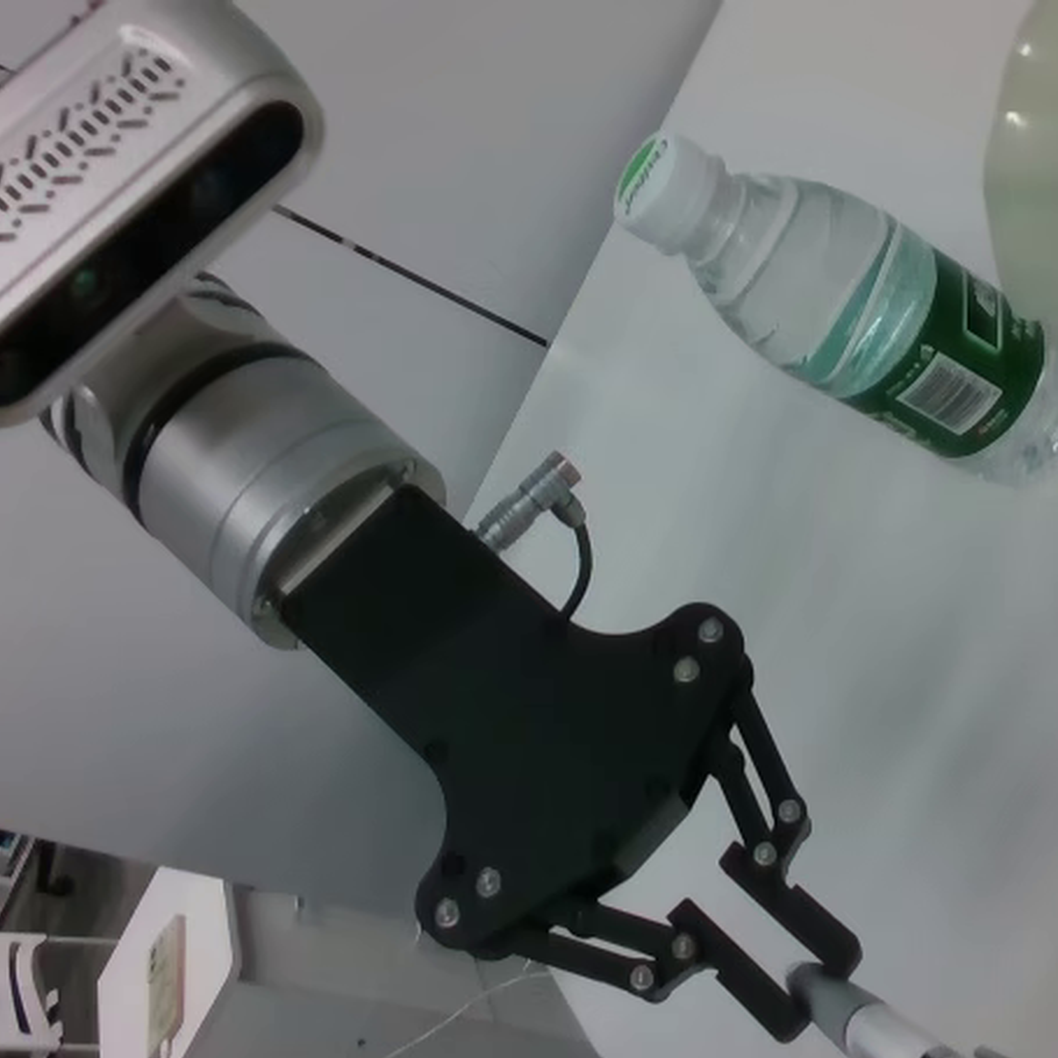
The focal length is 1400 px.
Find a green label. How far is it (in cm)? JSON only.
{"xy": [966, 382], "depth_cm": 46.1}
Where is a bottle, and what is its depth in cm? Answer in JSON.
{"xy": [815, 277], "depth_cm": 43.4}
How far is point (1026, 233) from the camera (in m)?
0.476
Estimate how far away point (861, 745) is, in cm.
52.3
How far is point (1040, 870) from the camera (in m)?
0.437
